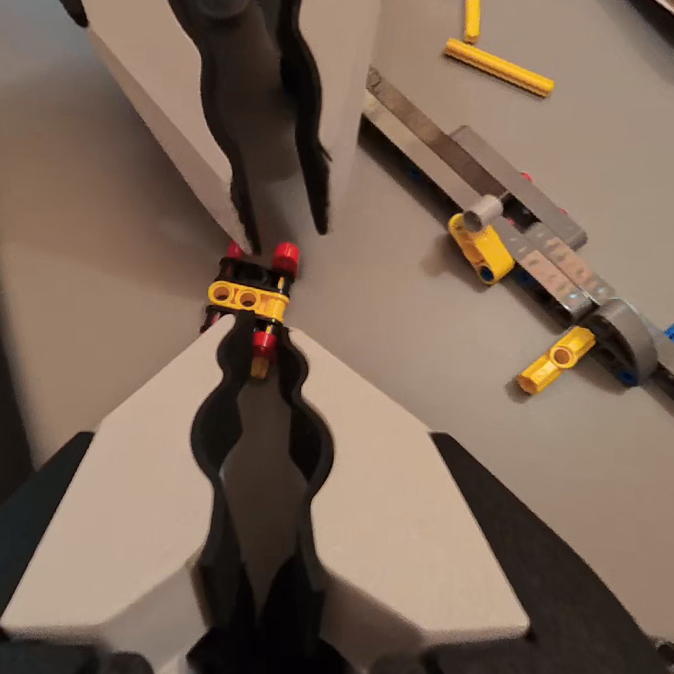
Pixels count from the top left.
So how far away from us is the point at (66, 411) in this picture? [inches] Reply in plain English.
=> The camera is separated from the point at (66, 411) by 5.6 in.
For this image, determine the depth of the point at (383, 201). [inches] Reply in plain English.
=> The z-distance from the camera to the point at (383, 201) is 7.1 in.
Is the camera closer to the point at (291, 387) than to the point at (612, 78)?
=> Yes.
At what distance from the camera does the point at (237, 381) appear? [inches] Reply in plain English.
=> In this image, the depth of the point at (237, 381) is roughly 4.7 in.
